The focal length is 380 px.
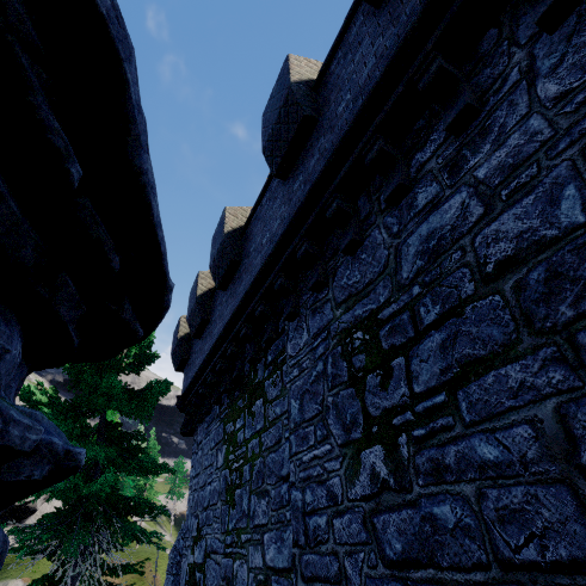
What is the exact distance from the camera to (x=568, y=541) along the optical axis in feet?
7.57

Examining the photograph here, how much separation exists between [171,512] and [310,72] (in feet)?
259

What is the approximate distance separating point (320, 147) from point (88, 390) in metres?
10.2

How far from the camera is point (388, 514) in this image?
3719 mm

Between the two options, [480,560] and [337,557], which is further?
[337,557]

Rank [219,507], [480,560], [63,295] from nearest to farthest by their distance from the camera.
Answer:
[480,560]
[63,295]
[219,507]

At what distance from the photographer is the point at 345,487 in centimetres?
446

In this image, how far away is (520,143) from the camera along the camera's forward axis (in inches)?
136

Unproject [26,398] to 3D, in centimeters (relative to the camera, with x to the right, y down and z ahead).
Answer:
(-849, 337, 1168)

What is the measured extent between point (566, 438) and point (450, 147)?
306 centimetres

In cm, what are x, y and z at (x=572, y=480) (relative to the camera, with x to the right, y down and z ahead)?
(178, 120, 239)

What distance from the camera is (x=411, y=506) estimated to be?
11.4 ft

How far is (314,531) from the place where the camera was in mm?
4824

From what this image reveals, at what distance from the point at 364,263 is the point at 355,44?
331 cm

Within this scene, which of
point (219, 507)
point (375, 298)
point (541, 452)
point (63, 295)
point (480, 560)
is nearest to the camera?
point (541, 452)

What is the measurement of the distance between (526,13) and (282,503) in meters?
6.63

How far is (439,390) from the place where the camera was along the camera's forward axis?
3.54m

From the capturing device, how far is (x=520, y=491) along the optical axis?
2.64m

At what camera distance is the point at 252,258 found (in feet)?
28.6

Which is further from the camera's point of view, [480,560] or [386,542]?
[386,542]

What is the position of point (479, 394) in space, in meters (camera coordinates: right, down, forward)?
(1.55, 0.86, 3.16)

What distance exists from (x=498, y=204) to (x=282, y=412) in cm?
469

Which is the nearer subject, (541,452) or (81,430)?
(541,452)
